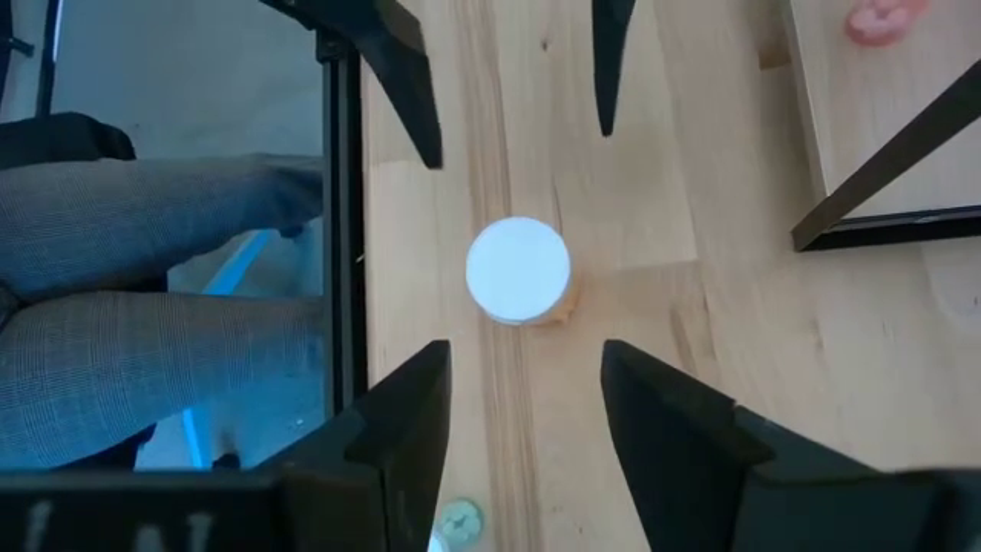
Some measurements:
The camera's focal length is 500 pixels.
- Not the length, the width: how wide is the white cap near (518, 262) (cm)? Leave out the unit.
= 4.5
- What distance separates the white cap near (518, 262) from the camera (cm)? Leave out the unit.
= 21.3
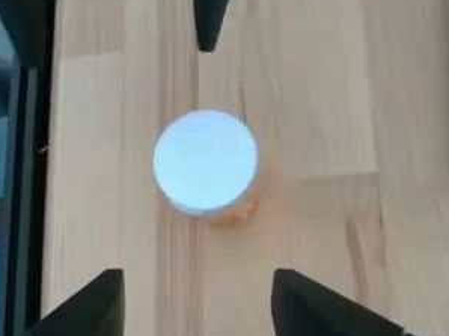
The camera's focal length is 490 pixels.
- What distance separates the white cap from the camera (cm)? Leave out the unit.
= 21.3
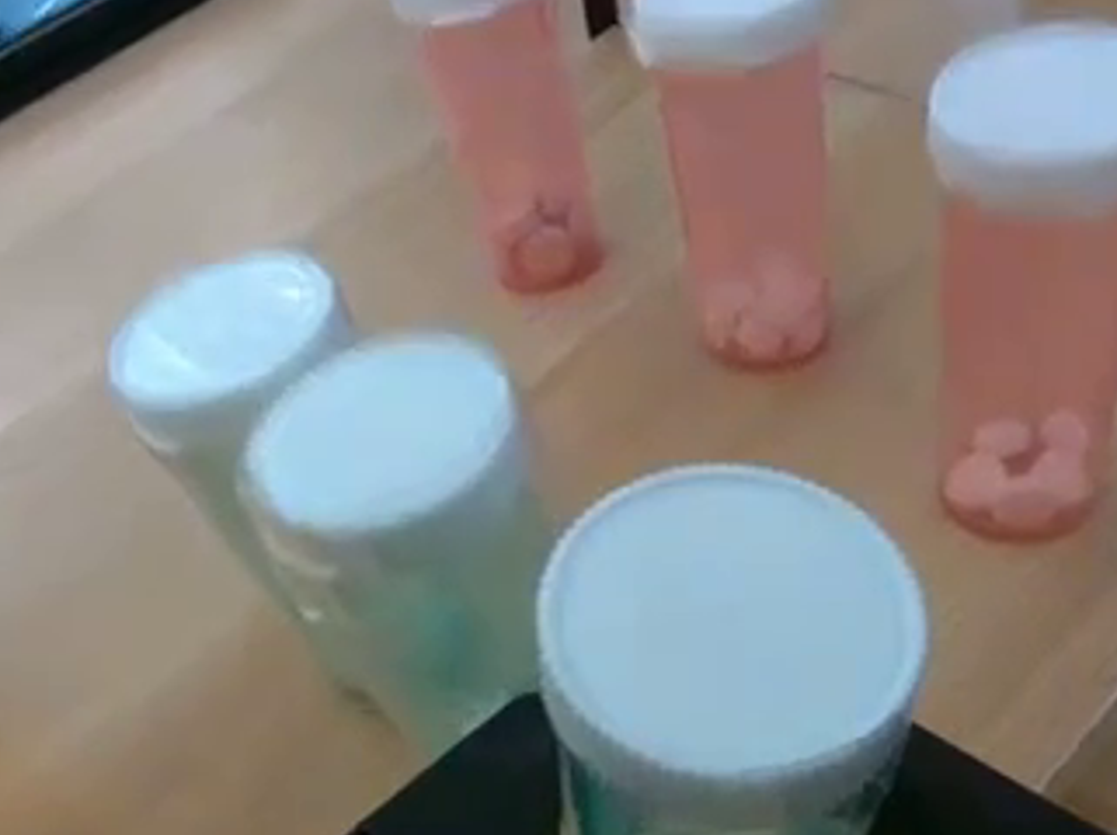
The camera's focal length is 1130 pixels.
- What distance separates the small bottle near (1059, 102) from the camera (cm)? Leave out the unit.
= 11.8
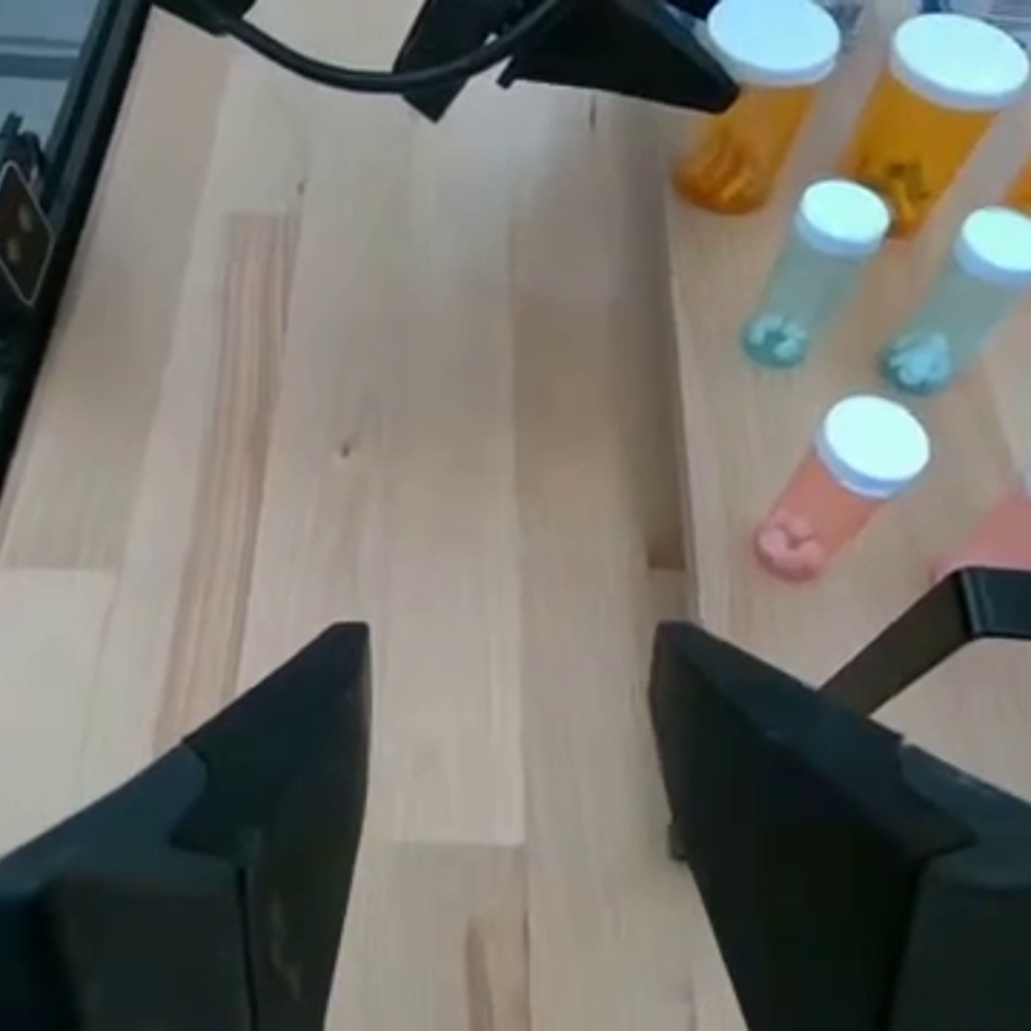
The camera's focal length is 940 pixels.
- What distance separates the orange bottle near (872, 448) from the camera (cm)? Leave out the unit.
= 23.3
